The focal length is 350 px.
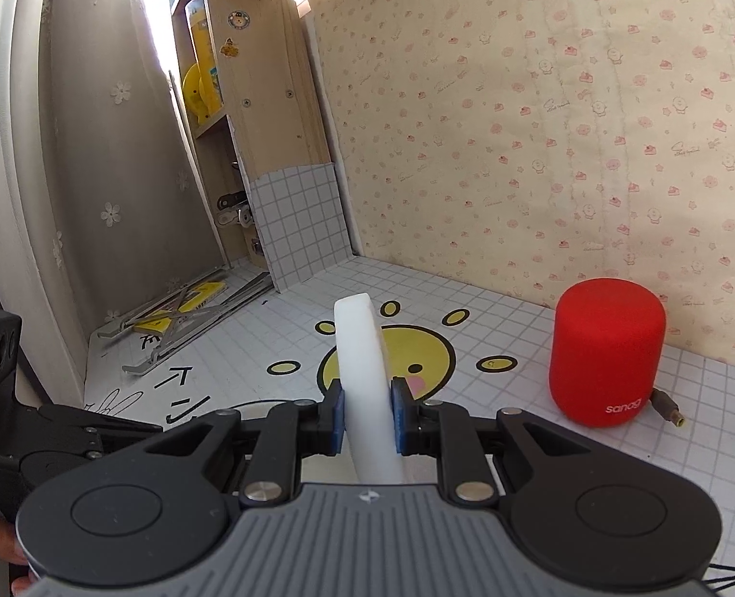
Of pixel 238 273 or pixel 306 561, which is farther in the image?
pixel 238 273

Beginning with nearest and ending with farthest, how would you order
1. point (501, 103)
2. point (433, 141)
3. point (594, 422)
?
1. point (594, 422)
2. point (501, 103)
3. point (433, 141)

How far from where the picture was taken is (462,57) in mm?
264

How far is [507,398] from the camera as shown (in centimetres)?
24.3

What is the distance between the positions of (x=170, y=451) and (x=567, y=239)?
0.324 meters

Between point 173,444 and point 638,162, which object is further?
point 638,162

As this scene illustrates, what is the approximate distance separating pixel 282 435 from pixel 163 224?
592mm

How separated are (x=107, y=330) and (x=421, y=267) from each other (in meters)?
0.524

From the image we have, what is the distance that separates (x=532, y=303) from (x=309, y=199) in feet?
1.048

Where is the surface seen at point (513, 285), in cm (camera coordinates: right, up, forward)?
(15.4, 1.4, 35.9)

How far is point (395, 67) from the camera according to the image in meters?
0.325

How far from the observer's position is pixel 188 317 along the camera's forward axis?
0.456m

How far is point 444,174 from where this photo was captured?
14.23 inches

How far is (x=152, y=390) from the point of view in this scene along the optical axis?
33.0 centimetres

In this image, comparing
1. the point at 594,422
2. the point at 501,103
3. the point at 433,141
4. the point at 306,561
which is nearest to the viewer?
the point at 306,561

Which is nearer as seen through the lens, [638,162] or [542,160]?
[638,162]

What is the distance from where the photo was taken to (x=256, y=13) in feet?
1.157

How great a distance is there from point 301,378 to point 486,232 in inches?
9.27

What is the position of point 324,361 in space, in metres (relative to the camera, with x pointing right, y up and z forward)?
(-0.040, -0.058, 0.328)

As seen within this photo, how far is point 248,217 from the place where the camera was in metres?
0.440

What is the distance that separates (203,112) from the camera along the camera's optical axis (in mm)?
485

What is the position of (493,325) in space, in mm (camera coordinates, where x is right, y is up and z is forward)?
(119, -25, 328)

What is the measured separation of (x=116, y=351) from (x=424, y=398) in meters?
0.444
